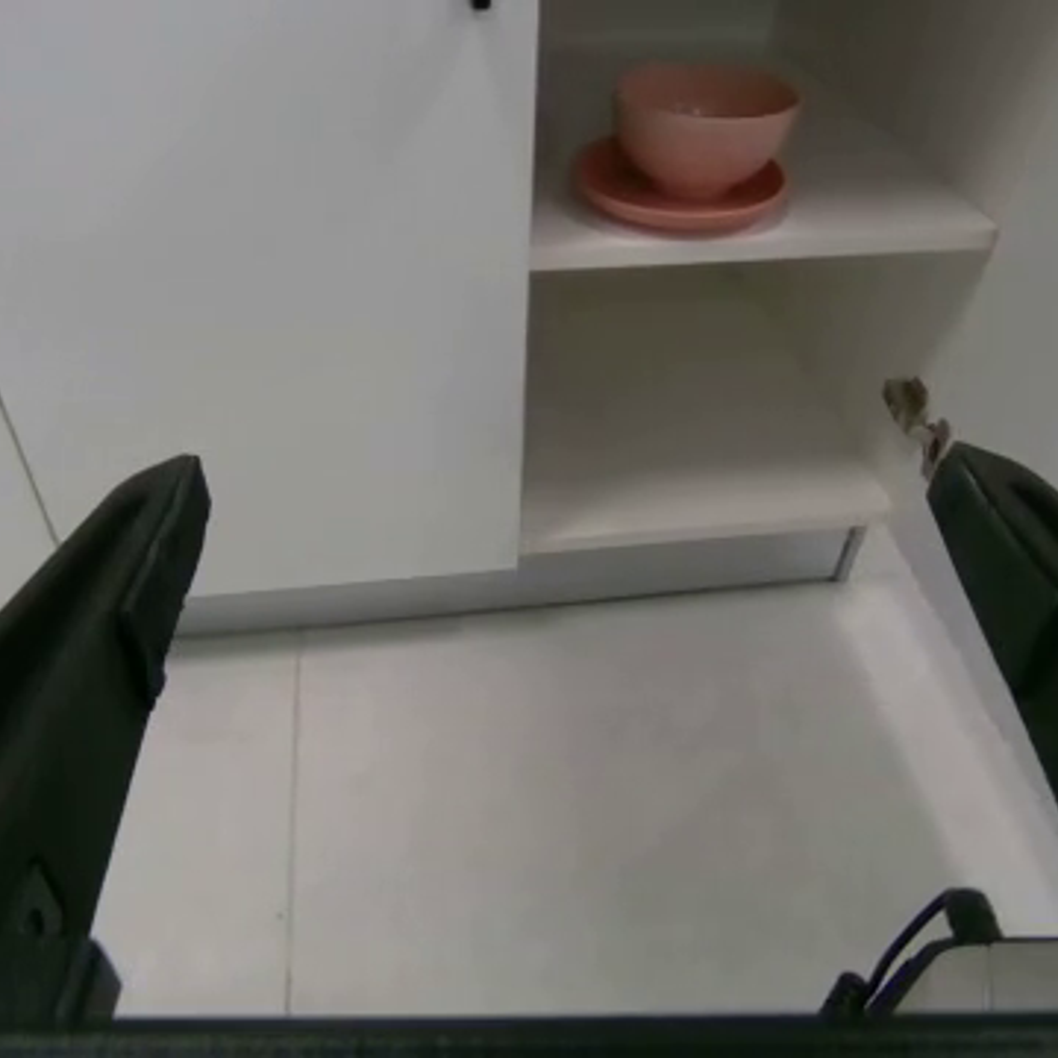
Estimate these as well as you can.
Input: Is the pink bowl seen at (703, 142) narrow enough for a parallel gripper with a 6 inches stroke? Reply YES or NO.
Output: YES
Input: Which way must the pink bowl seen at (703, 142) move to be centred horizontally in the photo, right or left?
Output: left
